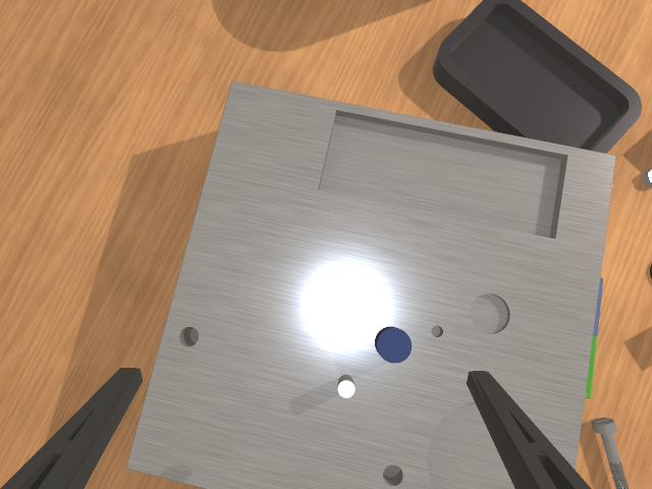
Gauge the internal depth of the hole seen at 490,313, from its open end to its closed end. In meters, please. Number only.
0.003

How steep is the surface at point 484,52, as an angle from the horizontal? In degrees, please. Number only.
0

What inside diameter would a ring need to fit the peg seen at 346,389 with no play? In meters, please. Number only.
0.007

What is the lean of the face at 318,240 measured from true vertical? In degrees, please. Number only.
90

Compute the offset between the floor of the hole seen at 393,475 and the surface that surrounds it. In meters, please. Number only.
0.010

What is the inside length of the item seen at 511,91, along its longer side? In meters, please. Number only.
0.101

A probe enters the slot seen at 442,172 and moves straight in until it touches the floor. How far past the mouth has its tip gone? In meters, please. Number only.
0.006

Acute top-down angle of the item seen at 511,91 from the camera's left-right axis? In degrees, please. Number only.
44

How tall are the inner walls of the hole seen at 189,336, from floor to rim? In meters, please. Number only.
0.014

